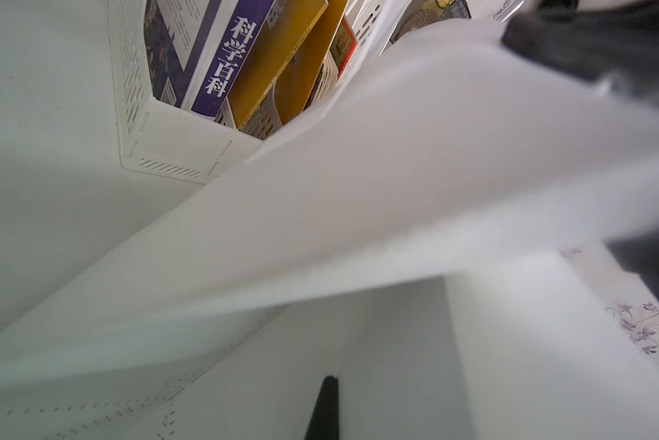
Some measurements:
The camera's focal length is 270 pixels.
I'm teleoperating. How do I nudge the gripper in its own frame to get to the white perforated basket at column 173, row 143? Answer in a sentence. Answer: Reaching the white perforated basket at column 173, row 143 means the fingers travel 0.171 m left, 0.038 m up and 0.227 m forward.
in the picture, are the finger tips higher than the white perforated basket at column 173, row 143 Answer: No.
